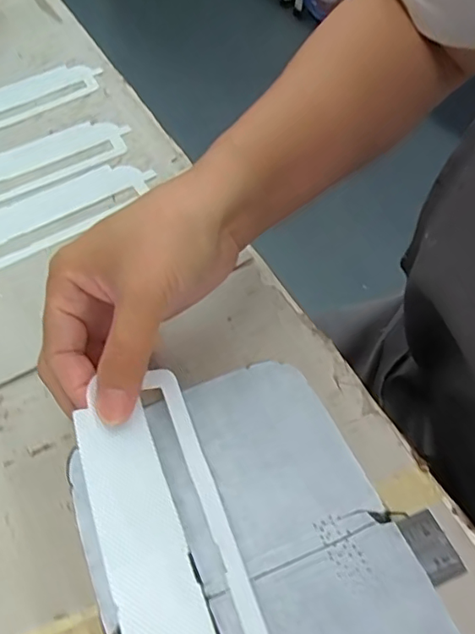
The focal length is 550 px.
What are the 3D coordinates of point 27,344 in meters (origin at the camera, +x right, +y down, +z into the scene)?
(-0.120, 0.016, 0.304)

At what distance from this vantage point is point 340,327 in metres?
0.509

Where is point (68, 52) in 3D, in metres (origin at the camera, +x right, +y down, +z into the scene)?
(-0.145, -0.226, 0.468)

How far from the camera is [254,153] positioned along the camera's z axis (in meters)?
0.261

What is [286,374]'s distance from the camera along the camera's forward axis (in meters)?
0.294

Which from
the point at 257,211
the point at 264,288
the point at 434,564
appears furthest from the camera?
the point at 264,288

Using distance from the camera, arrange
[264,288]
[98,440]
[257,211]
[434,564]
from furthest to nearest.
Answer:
1. [264,288]
2. [257,211]
3. [434,564]
4. [98,440]

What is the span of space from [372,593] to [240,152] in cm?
20.3

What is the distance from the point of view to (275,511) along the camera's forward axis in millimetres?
256

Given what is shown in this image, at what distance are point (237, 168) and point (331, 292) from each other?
0.895 ft

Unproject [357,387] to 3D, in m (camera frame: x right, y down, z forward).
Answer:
(0.061, 0.037, 0.289)

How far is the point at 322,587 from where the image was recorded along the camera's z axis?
238mm

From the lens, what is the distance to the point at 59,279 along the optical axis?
23.7 centimetres

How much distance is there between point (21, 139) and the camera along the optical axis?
0.410 metres

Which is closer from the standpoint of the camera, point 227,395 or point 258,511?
point 258,511

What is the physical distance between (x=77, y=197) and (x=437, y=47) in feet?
0.783

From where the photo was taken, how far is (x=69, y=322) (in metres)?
0.240

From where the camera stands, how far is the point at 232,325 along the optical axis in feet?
1.036

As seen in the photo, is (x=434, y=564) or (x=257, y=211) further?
(x=257, y=211)

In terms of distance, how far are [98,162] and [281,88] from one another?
15.6 cm

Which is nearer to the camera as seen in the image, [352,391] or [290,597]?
[290,597]

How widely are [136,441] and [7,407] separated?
10.3 cm

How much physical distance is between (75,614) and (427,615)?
5.89 inches
